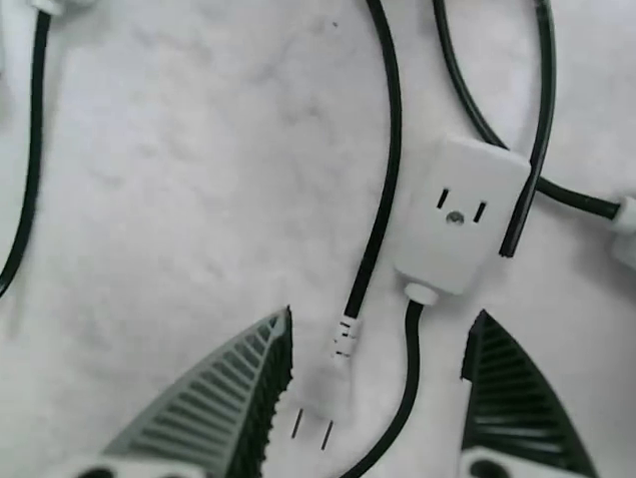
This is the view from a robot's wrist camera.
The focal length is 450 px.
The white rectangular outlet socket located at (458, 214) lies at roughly 14 cm from the camera.
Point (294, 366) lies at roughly 17 cm from the camera.
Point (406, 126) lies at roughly 15 cm from the camera.
